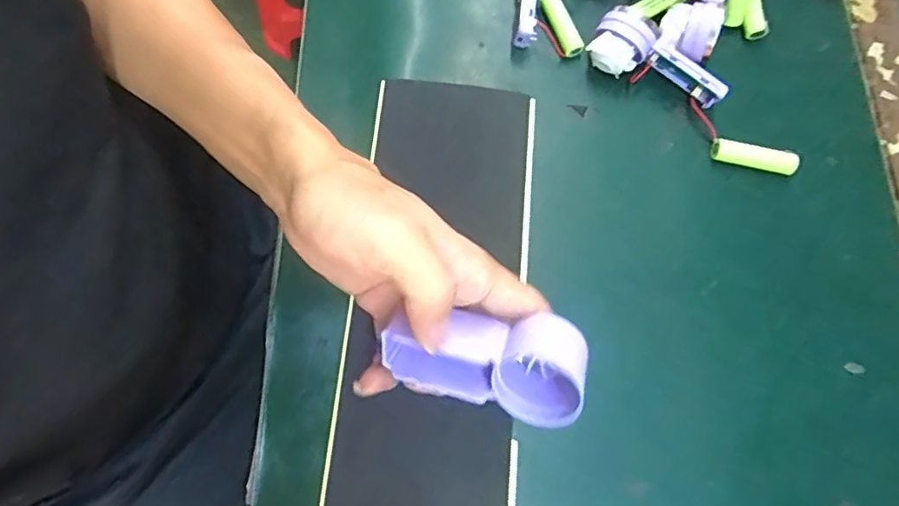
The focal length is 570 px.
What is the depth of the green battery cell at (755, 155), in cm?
38.5
